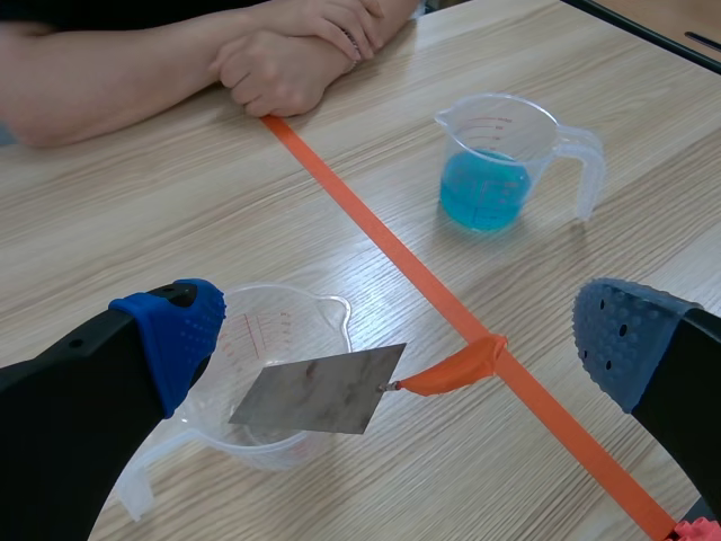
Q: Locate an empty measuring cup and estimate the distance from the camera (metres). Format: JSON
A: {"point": [261, 330], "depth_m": 0.272}
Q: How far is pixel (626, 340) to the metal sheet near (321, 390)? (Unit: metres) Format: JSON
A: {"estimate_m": 0.156}
